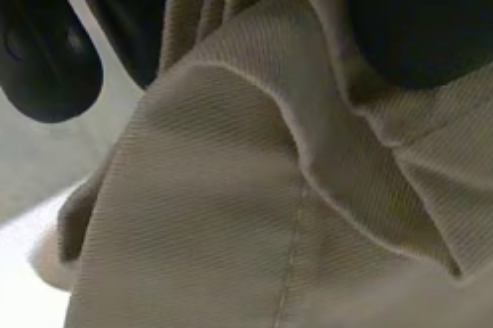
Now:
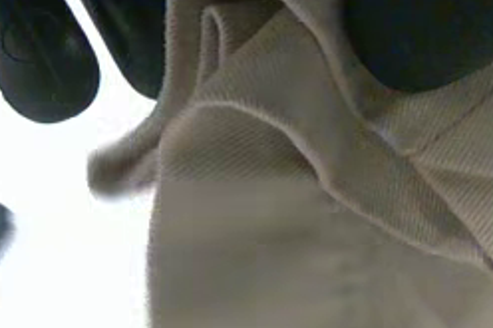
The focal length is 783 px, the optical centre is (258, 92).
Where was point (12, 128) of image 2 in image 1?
out of view
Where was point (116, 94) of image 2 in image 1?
out of view
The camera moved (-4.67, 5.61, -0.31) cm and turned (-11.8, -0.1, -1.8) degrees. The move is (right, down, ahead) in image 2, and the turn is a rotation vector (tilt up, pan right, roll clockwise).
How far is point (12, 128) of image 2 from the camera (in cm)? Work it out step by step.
Same point in image 1: out of view, so can't triangulate
Depth ≈ 48.9 cm
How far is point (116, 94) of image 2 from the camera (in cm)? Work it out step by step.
Same point in image 1: out of view, so can't triangulate
Depth ≈ 47.8 cm
